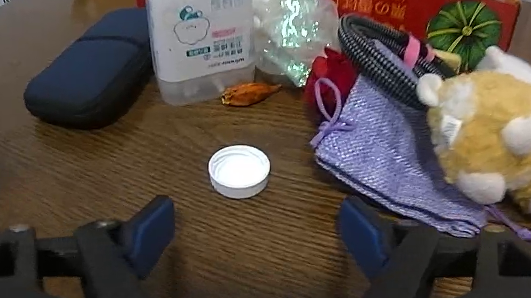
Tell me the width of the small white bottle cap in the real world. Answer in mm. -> 29
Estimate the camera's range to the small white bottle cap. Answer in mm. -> 194
